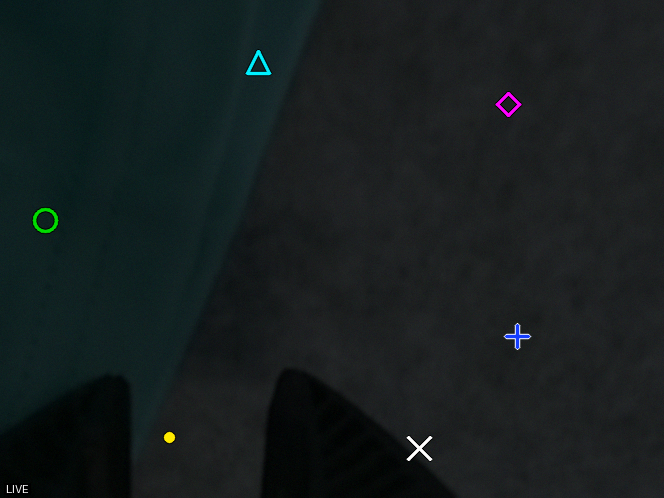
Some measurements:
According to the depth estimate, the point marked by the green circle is 121mm from the camera.
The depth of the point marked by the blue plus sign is 141mm.
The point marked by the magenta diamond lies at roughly 135mm from the camera.
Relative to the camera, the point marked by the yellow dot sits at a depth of 134mm.
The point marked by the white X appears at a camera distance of 141mm.
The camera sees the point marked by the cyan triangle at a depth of 126mm.
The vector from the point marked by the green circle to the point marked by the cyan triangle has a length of 36mm.
